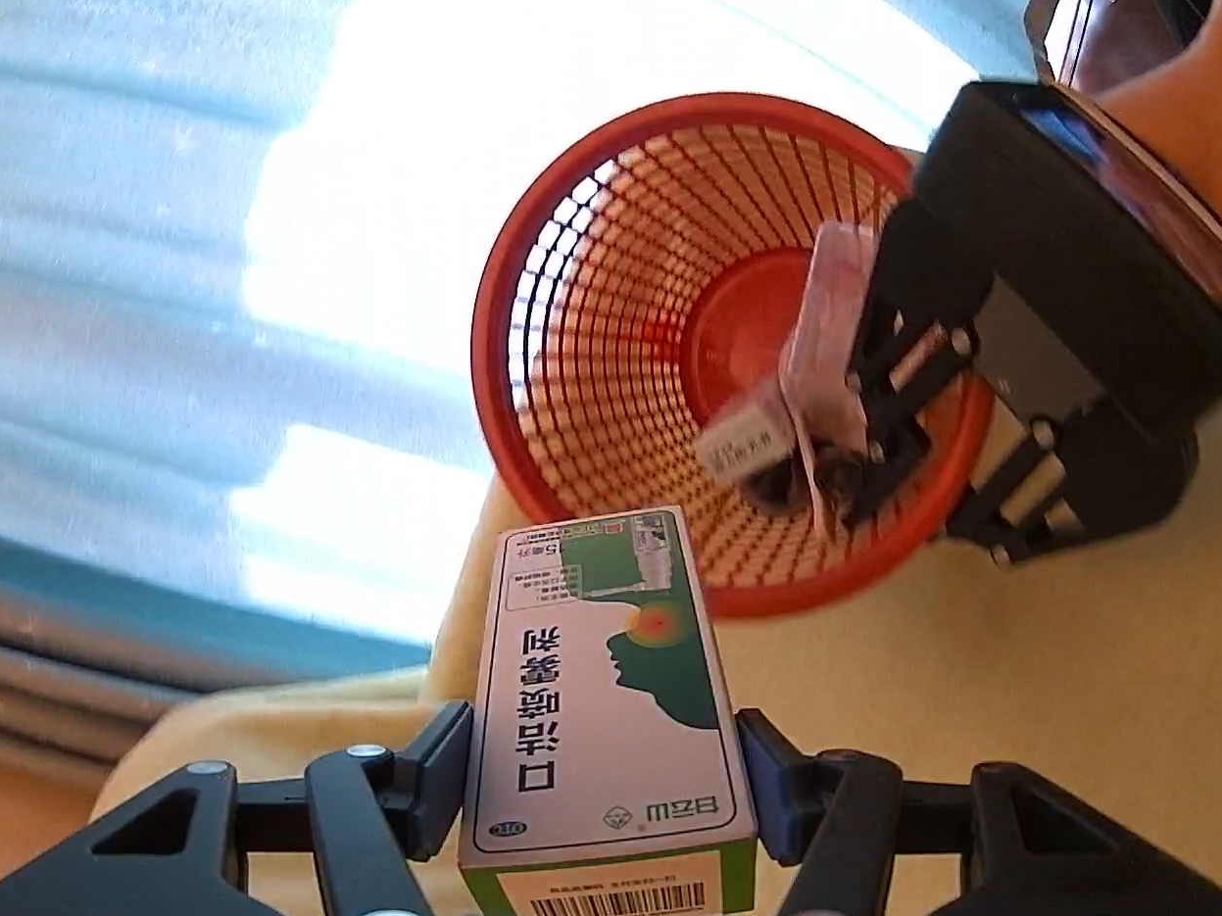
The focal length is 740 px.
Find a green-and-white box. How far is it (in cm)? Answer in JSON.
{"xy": [606, 771], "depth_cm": 12.1}
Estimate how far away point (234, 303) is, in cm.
61.4
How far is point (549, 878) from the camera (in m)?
0.111
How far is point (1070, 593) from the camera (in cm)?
26.7
